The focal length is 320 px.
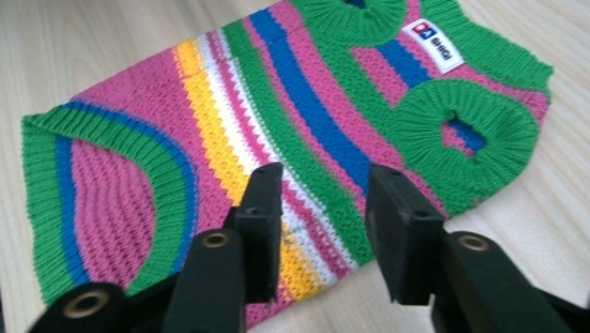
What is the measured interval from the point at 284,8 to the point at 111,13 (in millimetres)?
125

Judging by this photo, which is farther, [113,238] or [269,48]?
[269,48]

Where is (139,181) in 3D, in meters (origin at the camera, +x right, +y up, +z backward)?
(-0.081, -0.008, -0.163)

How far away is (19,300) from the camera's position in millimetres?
154

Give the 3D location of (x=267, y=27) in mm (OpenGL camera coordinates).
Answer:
(-17, 86, -194)

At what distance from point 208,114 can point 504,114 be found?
0.504 feet

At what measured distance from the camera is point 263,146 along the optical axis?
0.165m

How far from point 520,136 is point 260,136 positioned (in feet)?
0.416

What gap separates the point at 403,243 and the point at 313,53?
5.49 inches

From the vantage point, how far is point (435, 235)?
2.81 inches

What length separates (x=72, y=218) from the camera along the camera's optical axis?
0.161 m

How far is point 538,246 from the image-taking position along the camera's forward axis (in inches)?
5.66

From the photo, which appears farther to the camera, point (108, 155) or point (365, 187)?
point (108, 155)

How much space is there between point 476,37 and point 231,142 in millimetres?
148

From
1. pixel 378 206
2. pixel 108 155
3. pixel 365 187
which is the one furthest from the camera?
pixel 108 155

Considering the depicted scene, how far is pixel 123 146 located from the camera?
171 mm

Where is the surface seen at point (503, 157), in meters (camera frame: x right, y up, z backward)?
(0.099, 0.005, -0.150)

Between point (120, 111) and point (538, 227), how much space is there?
8.74 inches

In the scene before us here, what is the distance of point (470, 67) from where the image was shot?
17.1cm

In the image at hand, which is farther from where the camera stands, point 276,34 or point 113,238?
point 276,34

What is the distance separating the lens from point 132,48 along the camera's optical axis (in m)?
0.208

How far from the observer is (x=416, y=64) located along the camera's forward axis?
0.176m

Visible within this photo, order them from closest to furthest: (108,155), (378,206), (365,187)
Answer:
(378,206), (365,187), (108,155)
